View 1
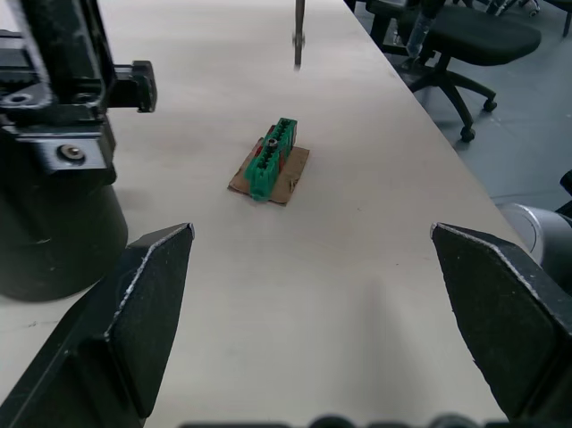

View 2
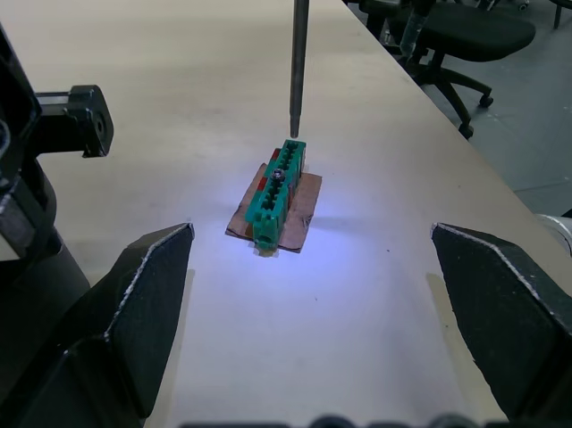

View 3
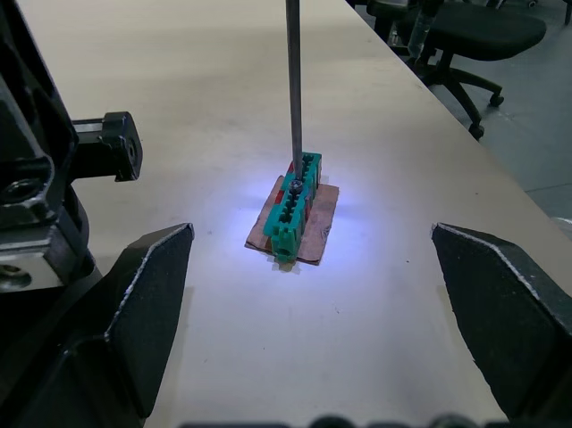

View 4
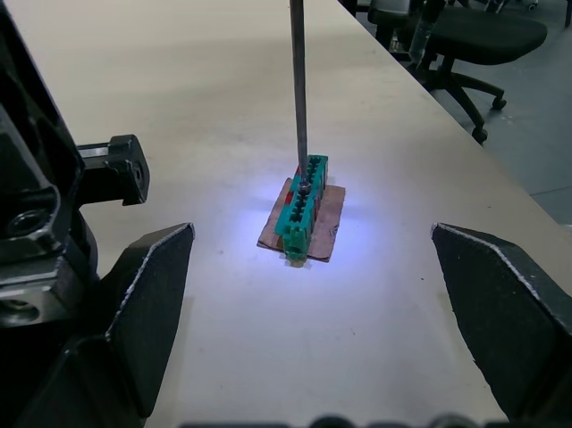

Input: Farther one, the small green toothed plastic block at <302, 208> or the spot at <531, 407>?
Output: The small green toothed plastic block at <302, 208>
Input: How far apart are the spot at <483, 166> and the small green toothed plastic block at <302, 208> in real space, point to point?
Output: Roughly 93 mm
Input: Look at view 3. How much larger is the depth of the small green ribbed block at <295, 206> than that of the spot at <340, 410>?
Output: Roughly 32 mm
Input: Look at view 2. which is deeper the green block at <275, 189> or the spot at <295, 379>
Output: The green block at <275, 189>
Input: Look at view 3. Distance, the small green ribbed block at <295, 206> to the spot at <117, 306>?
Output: Roughly 71 mm
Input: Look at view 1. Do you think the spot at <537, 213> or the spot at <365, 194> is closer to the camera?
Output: The spot at <365, 194>
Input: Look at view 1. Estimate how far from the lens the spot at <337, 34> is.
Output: Roughly 291 mm
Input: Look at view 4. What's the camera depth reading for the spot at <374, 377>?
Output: Roughly 95 mm
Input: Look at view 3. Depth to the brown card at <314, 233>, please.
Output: Roughly 129 mm
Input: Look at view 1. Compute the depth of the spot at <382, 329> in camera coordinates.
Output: Roughly 114 mm
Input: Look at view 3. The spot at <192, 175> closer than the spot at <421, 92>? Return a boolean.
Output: True
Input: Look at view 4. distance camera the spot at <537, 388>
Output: Roughly 62 mm
